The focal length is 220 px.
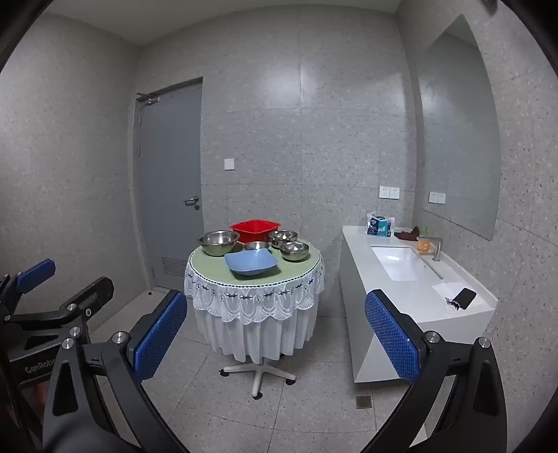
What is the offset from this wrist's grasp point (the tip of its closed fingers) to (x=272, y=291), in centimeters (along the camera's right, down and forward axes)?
(-0.6, 15.9, 55.1)

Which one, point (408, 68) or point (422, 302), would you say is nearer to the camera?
point (422, 302)

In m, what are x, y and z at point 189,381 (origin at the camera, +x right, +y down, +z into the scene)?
(-0.531, 0.949, 1.049)

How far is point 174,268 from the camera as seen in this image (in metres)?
2.014

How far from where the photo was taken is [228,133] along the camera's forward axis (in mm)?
1572

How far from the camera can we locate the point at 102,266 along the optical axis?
59.04 inches

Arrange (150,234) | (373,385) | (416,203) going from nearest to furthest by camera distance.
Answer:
(373,385)
(416,203)
(150,234)

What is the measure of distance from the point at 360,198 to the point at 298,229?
1.750 ft

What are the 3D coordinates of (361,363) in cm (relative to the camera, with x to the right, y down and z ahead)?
(30.8, 46.3, 60.8)

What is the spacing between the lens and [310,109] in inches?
56.26

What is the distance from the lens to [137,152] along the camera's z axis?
1.764 metres

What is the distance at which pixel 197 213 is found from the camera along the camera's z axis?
5.888 ft

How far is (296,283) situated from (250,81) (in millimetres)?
1590

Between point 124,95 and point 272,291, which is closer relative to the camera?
point 272,291

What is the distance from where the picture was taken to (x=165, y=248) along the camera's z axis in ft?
6.461

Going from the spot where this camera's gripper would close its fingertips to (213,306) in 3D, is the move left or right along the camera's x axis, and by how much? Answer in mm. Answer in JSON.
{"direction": "left", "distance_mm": 218}

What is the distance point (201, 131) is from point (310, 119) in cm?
88.8

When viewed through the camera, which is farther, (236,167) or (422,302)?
(236,167)

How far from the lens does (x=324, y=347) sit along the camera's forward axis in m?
1.384

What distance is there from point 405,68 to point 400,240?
1458 mm

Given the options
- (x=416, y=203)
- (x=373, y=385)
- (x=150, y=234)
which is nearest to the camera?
(x=373, y=385)

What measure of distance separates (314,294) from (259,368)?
0.682 m

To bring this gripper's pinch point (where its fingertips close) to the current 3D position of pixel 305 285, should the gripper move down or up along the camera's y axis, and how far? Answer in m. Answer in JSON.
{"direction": "down", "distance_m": 0.150}

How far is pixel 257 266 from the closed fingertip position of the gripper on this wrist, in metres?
0.605

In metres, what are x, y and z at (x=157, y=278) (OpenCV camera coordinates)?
(-1.287, 0.526, 2.107)

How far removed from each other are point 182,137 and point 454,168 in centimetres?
202.5

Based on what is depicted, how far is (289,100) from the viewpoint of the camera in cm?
143.6
